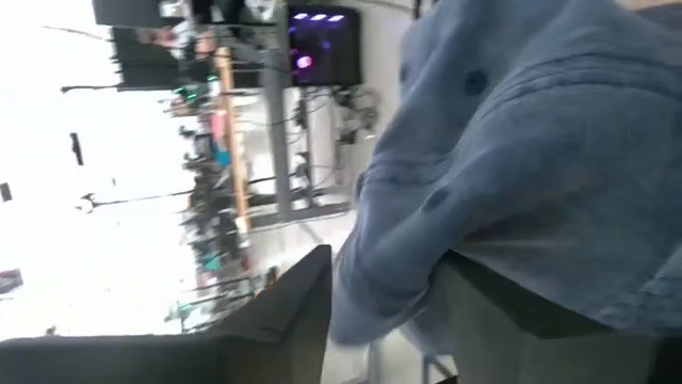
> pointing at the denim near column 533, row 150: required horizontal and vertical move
4.4 centimeters to the right and 3.4 centimeters up
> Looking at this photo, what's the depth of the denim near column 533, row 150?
9.9 centimeters
